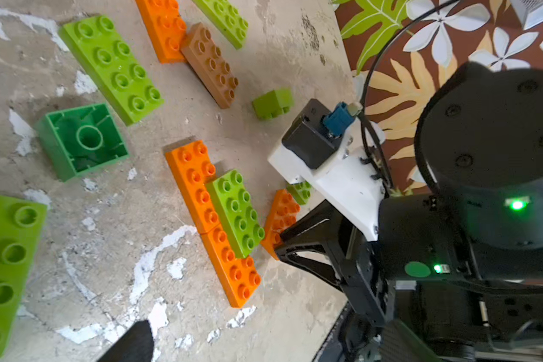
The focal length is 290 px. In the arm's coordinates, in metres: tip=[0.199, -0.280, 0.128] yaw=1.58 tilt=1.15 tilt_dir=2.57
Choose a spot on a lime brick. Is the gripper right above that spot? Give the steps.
Lime brick: at (100, 50)
Where the gripper would land: (109, 324)
Error right in the picture ≈ -0.044 m
Error up in the picture ≈ 0.145 m
Picture right, in the arm's axes = (cos(yaw), sin(yaw)) = (cos(1.58), sin(1.58)) = (-0.009, 1.000)
Picture up, in the arm's axes = (-sin(yaw), cos(yaw)) = (-1.000, -0.009)
Move = error right · picture right + error up · picture up = -0.044 · (-0.009, 1.000) + 0.145 · (-1.000, -0.009) = (-0.145, -0.045) m
Goal = tip + move = (0.199, -0.280) + (-0.145, -0.045) = (0.054, -0.325) m
Distance to move = √((-0.145)² + (-0.045)²) = 0.152 m
Lined up (within 0.02 m)? 0.152 ≥ 0.02, so no
